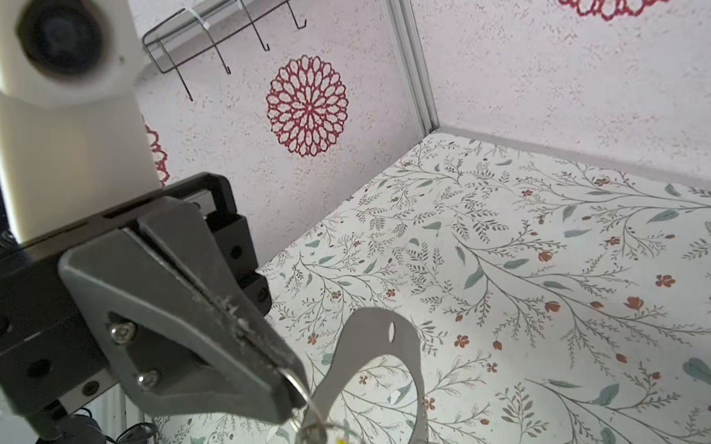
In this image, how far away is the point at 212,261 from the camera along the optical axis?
0.12 metres

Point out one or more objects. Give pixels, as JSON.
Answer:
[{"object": "tiny split ring", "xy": [297, 384]}]

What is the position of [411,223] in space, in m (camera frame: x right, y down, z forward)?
(0.092, 0.004, 0.619)

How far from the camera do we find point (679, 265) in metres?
0.39

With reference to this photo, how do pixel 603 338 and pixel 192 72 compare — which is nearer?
pixel 603 338

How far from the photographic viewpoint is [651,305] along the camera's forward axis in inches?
14.70

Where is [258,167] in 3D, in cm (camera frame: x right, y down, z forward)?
(-18.4, -9.3, 71.7)

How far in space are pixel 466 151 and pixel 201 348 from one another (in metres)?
0.68

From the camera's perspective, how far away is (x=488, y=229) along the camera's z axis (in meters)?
0.54

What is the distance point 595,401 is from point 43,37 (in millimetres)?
422

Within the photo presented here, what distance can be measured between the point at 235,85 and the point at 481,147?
17.63 inches

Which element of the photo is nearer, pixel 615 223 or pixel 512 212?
pixel 615 223

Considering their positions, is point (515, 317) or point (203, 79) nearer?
point (515, 317)

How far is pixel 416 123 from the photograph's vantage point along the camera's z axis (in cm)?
87.1

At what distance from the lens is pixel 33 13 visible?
0.09m

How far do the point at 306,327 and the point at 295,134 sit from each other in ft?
1.20

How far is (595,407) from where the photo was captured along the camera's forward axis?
12.76 inches

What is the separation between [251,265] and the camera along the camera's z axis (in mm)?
182
